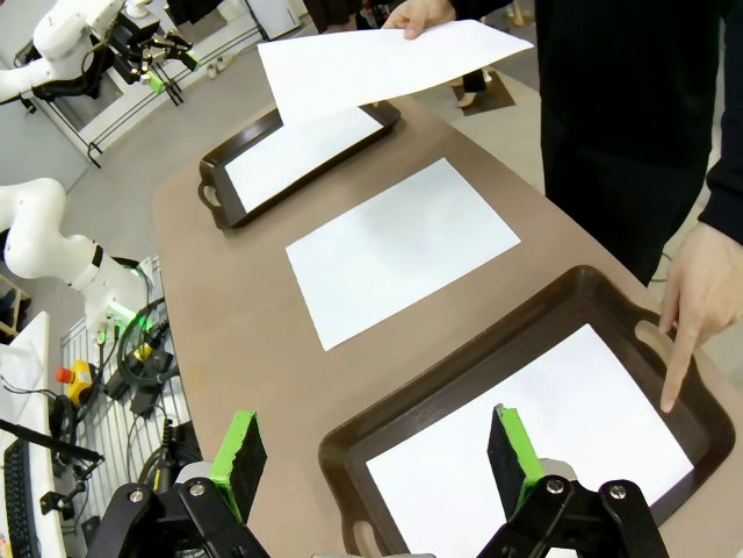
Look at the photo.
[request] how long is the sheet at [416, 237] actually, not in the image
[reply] approx. 29.4 centimetres
